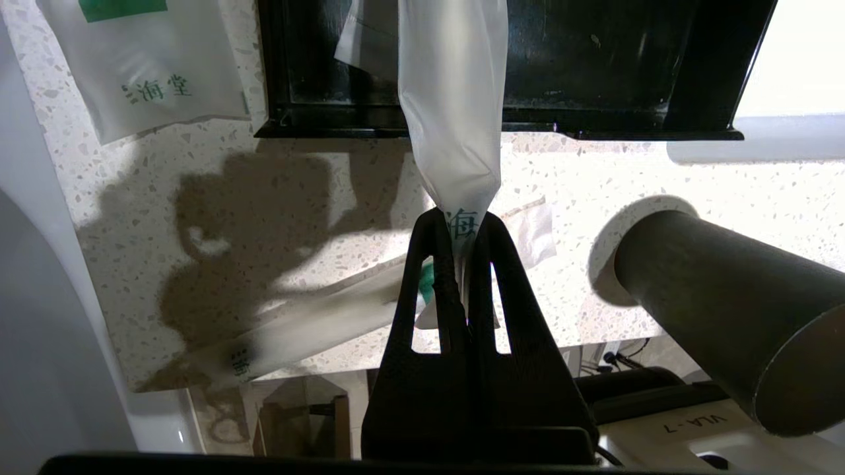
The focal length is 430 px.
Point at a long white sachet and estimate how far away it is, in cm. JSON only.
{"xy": [453, 112], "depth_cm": 11.6}
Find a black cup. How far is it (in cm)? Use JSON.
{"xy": [726, 311], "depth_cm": 19.1}
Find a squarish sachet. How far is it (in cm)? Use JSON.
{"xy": [146, 66], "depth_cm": 16.9}
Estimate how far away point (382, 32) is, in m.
0.19
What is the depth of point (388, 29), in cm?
18.6
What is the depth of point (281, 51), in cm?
17.7
